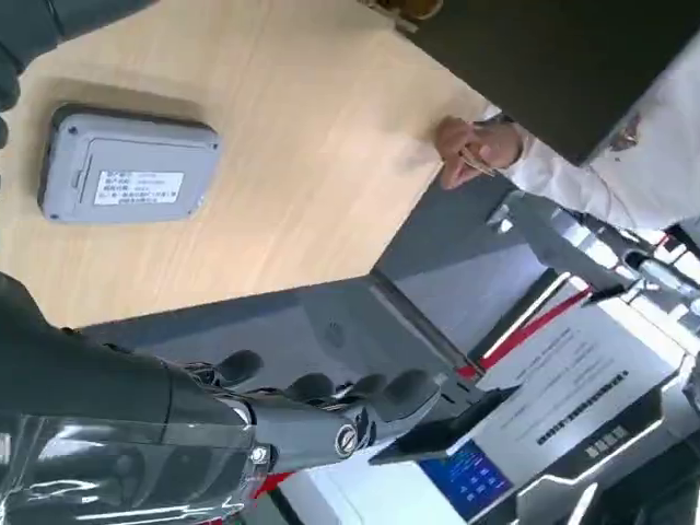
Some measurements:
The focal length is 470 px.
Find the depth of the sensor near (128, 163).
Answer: Looks like 32.5 centimeters.
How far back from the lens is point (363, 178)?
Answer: Estimated at 60.7 centimeters.
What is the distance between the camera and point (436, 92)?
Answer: It's about 57.9 centimeters away.
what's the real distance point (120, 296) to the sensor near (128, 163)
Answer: That's roughly 17.2 centimeters.
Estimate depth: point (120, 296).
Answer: Roughly 44.5 centimeters from the viewpoint.
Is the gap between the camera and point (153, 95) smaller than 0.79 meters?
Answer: Yes.
